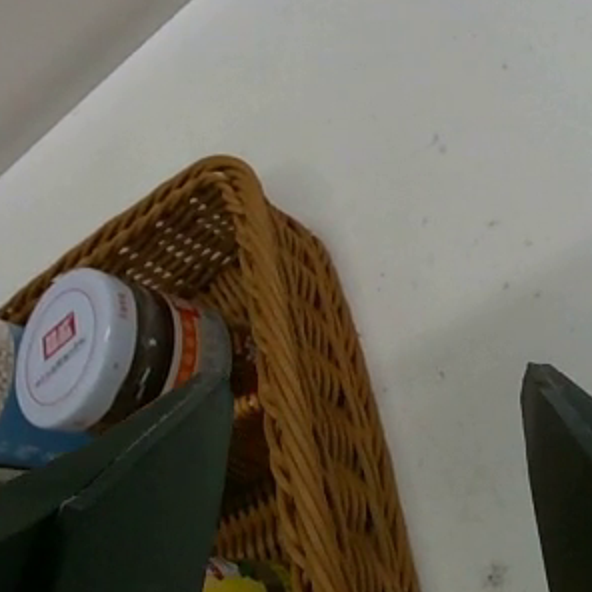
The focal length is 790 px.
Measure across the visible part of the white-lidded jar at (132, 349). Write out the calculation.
Physical size ~ 8.1 cm
Edge pixels: (21, 349), (231, 349)
Size in the image = 231 - 21 = 210 px
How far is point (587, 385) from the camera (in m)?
0.281
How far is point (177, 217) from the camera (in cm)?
36.6
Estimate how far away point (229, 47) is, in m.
0.489
